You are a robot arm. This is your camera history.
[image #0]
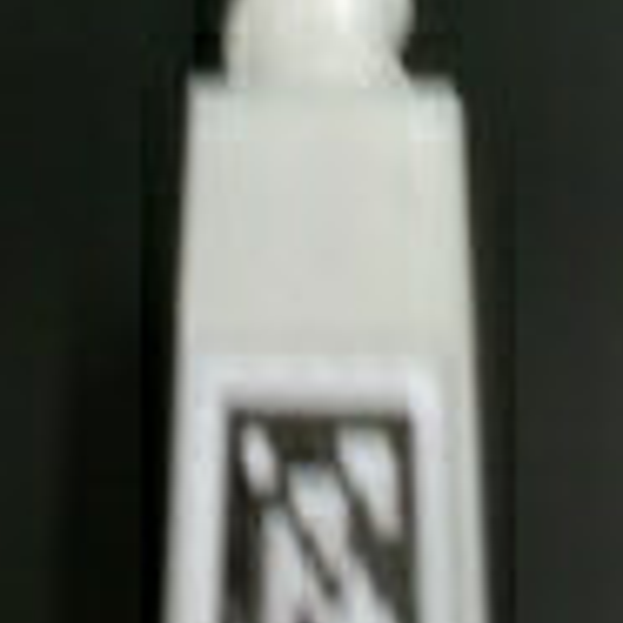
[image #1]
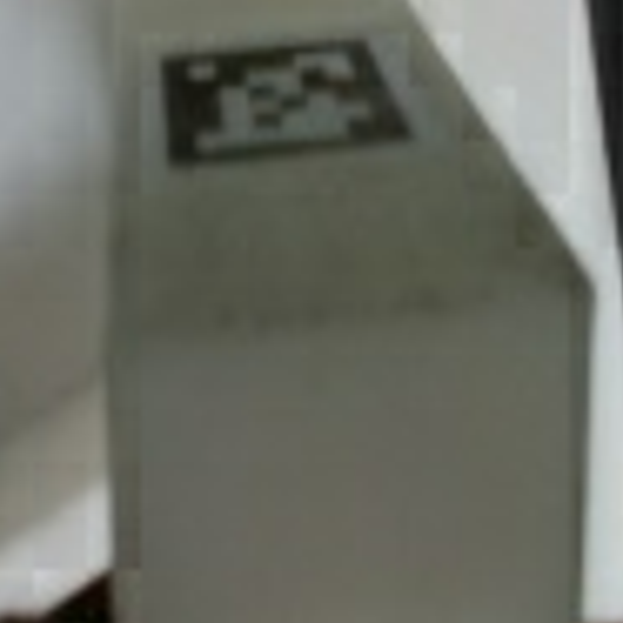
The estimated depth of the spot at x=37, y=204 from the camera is 6 in.
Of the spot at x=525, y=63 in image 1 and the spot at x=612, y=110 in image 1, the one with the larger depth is the spot at x=612, y=110 in image 1.
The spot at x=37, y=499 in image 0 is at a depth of 5 in.
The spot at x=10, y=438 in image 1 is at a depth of 6 in.
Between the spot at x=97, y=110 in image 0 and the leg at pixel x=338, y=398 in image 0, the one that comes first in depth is the leg at pixel x=338, y=398 in image 0.
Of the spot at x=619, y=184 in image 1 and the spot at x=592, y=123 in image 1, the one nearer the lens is the spot at x=592, y=123 in image 1.
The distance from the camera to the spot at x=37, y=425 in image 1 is 6 in.
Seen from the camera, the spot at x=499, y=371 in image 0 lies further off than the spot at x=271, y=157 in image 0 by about 1 in.
